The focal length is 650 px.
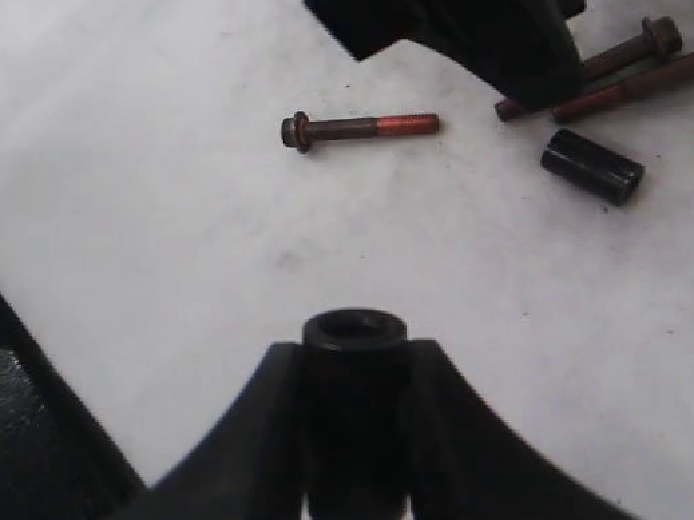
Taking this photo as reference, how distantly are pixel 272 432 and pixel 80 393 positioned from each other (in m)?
0.275

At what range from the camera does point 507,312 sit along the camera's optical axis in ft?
0.856

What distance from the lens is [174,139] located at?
13.78 inches

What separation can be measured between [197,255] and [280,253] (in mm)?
46

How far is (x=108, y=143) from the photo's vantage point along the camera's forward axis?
1.206ft

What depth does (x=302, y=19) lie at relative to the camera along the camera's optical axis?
338 millimetres

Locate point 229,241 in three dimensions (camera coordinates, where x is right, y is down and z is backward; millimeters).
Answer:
(-57, -9, -320)

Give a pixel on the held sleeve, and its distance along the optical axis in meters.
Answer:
[356,437], 0.107 meters

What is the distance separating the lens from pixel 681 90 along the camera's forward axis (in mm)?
255

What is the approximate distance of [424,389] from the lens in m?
0.099

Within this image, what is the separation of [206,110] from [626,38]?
207 mm

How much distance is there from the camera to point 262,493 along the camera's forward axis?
0.074 m

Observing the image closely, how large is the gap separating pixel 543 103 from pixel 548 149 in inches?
1.43

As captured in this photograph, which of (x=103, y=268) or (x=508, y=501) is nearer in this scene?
(x=508, y=501)

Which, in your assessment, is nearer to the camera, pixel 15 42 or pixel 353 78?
pixel 353 78

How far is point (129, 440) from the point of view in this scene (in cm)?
31.3

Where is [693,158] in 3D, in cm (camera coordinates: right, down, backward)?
(13.2, -3.9, -24.8)
